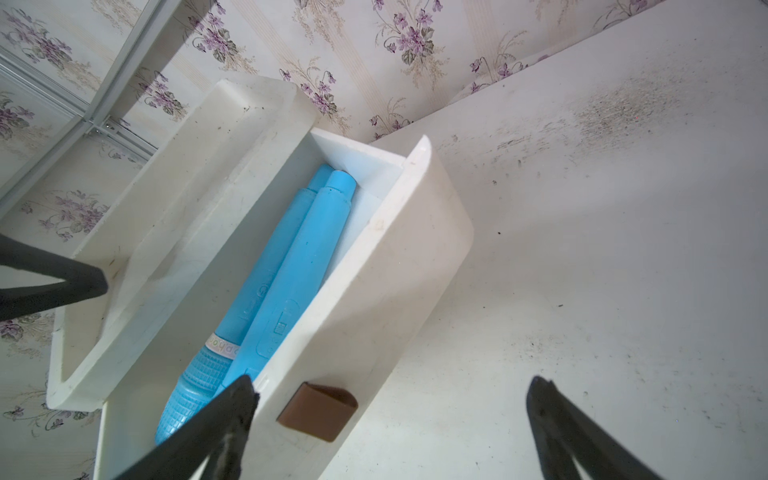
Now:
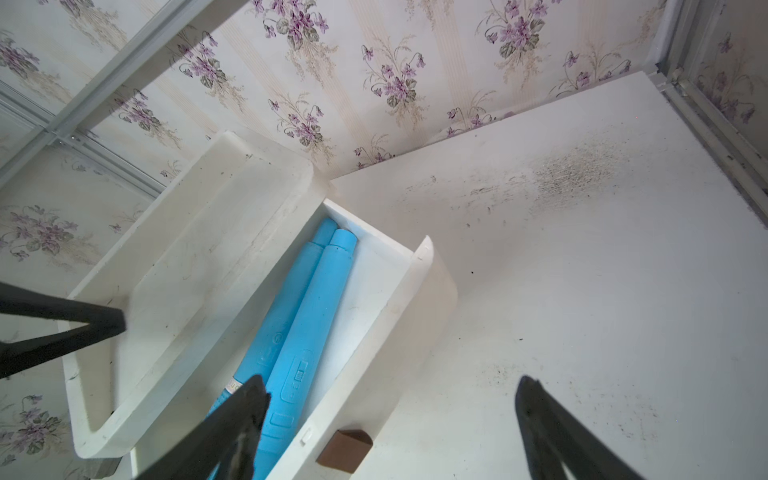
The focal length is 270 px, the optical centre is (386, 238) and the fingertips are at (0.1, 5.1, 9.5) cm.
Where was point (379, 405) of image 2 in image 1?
[367, 359]
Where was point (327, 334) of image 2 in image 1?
[318, 286]
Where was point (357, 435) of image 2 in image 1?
[336, 394]
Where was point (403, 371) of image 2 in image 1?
[398, 319]
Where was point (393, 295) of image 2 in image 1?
[377, 210]
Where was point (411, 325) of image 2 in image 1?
[403, 253]
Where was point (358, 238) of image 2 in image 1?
[358, 182]
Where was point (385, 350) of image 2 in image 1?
[365, 281]
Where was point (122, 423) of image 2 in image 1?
[87, 372]
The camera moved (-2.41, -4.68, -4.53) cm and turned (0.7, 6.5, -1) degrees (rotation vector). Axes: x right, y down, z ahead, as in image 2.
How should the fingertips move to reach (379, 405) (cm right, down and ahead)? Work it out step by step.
Same point in image 1: (367, 359)
Lens distortion: small
Corrected for the turn = (367, 359) rotated by (-0.7, -6.5, 1) degrees = (333, 364)
Parallax in x = 333 - 379 = -46 px
Pixels from centre = 333 - 386 = -53 px
Depth = (focal length · move right - pixels from centre · move ahead) / parallax = (270 · (-2.41) - (-53) · (-4.53)) / (-46) = (-650.7 - 240.09) / (-46) = -890.79 / (-46) = 19.4 cm
Right of the camera ≈ -0.5 cm
Down from the camera ≈ 11.2 cm
Offset = (right, down, depth) - fingertips = (-0.5, 11.2, 19.4) - (0.1, 5.1, 9.5) = (-0.6, 6.1, 9.9) cm
Would closing now pinch that exact spot? no
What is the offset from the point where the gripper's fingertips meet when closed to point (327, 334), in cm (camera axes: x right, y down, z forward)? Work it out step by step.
Same point in image 1: (318, 286)
Lens distortion: small
Corrected for the turn = (318, 286) rotated by (-0.7, -6.5, 1) degrees = (283, 290)
Parallax in x = 283 - 327 = -44 px
Pixels from centre = 283 - 386 = -103 px
Depth = (focal length · move right - pixels from centre · move ahead) / parallax = (270 · (-2.41) - (-103) · (-4.53)) / (-44) = (-650.7 - 466.59) / (-44) = -1117.29 / (-44) = 25.4 cm
Right of the camera ≈ -5.6 cm
Down from the camera ≈ 8.5 cm
Offset = (right, down, depth) - fingertips = (-5.6, 8.5, 25.4) - (0.1, 5.1, 9.5) = (-5.7, 3.4, 15.9) cm
Would closing now pinch that exact spot? no
